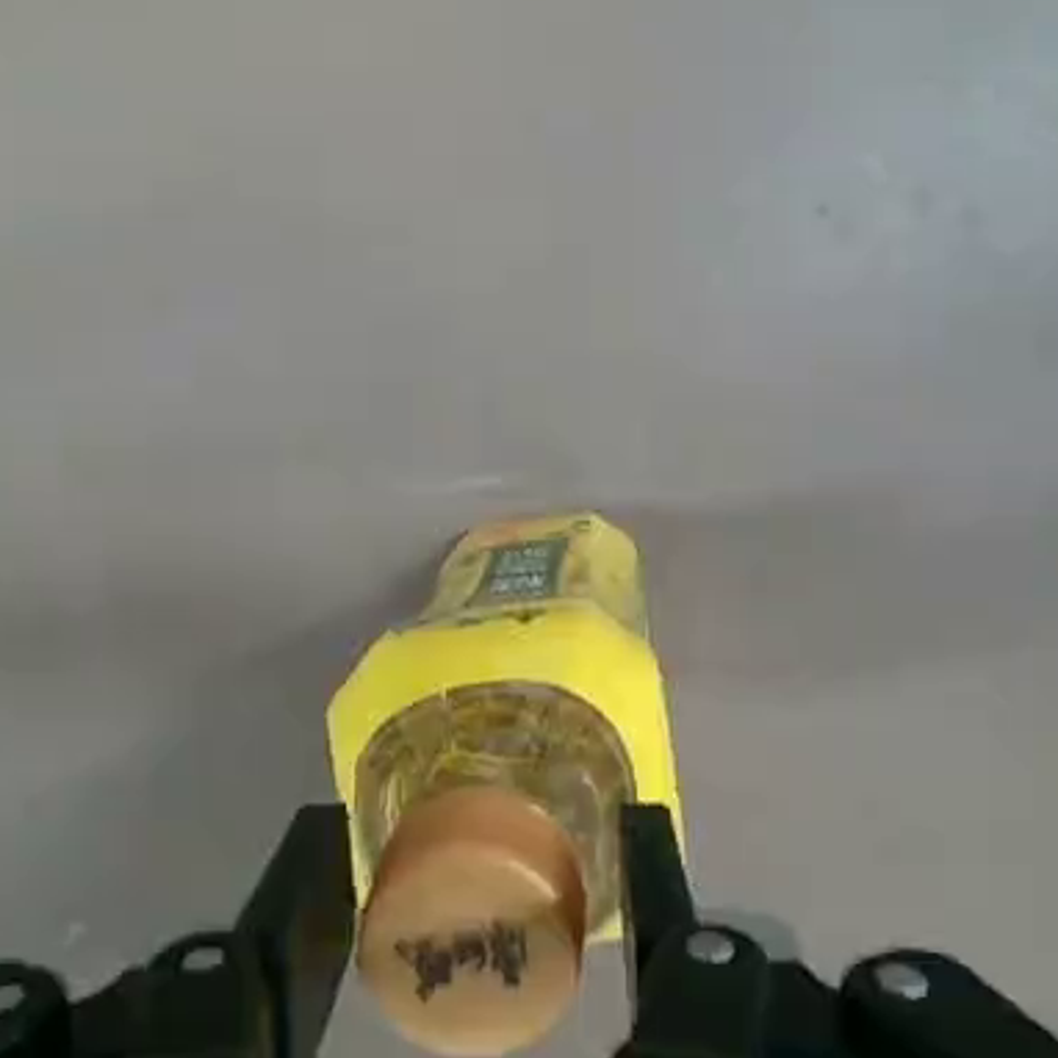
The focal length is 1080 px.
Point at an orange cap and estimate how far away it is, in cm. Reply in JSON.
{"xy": [474, 920], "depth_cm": 13.7}
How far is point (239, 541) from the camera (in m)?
0.357
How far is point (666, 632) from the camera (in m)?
0.352
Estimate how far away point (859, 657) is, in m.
0.350
